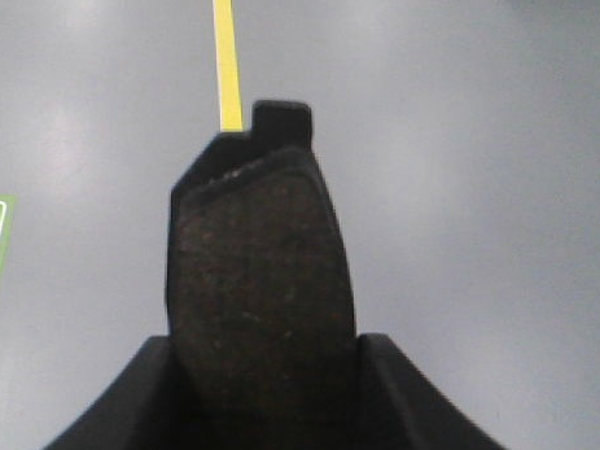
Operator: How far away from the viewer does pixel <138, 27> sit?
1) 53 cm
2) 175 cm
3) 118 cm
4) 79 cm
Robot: 2
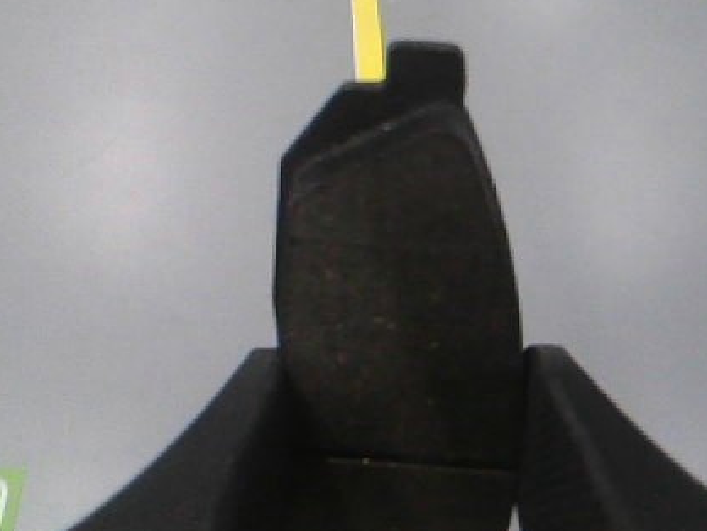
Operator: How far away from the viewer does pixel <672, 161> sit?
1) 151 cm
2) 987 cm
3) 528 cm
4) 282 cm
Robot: 1
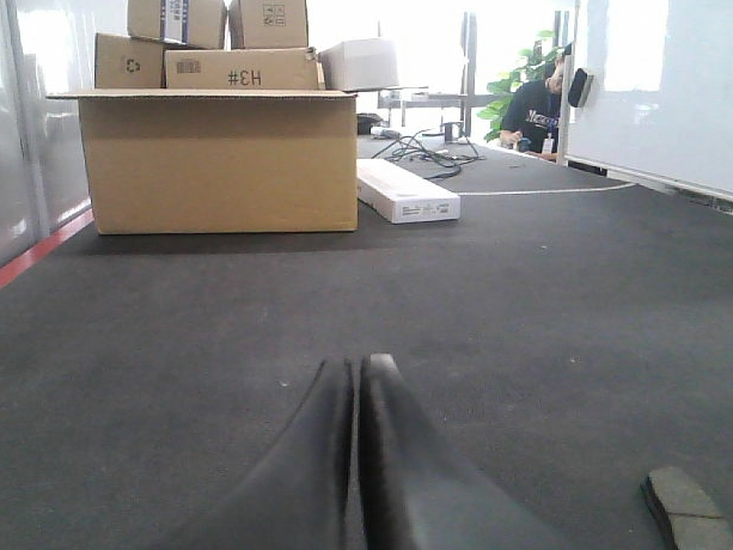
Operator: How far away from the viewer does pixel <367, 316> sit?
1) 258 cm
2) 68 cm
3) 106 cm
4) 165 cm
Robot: 2
